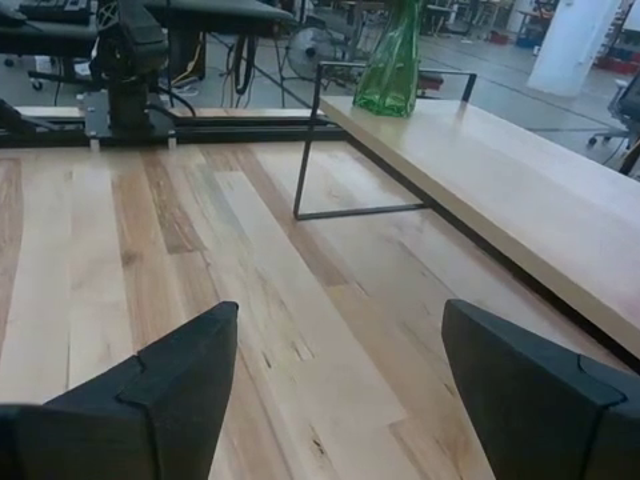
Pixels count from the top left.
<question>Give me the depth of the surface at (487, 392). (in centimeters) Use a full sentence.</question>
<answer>The camera is separated from the surface at (487, 392) by 8.7cm.</answer>
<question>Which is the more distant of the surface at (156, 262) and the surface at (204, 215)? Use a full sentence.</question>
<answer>Of the surface at (156, 262) and the surface at (204, 215), the more remote from the camera is the surface at (204, 215).</answer>
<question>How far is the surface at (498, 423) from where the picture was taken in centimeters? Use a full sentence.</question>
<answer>The camera sees the surface at (498, 423) at a depth of 8.4cm.</answer>
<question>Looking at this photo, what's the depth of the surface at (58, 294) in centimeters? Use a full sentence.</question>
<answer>The surface at (58, 294) has a depth from the camera of 35.4cm.</answer>
